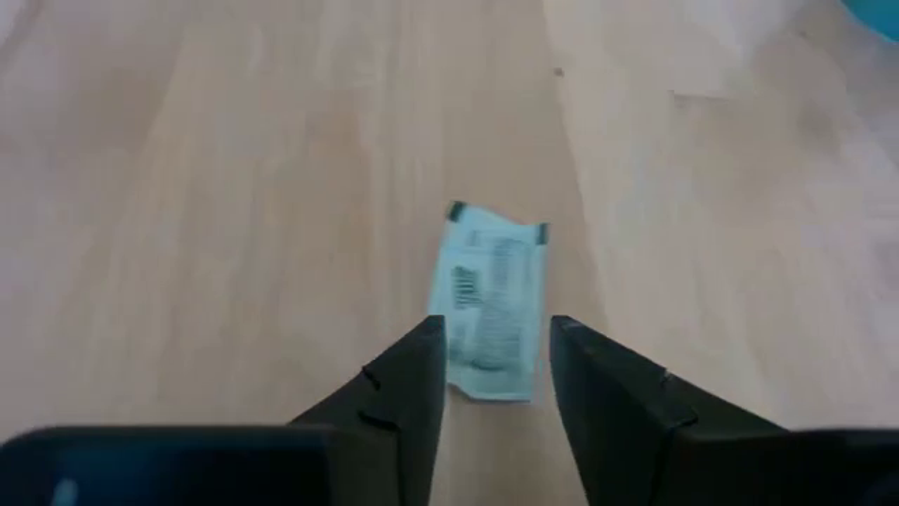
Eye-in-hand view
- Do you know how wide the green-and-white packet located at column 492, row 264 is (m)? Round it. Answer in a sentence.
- The span of the green-and-white packet located at column 492, row 264 from edge to edge is 0.03 metres.
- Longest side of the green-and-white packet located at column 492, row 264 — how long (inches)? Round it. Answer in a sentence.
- Tip to tip, the green-and-white packet located at column 492, row 264 measures about 2 inches.
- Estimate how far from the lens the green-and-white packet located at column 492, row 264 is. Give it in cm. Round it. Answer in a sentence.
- The estimated depth of the green-and-white packet located at column 492, row 264 from the camera is 14 centimetres.
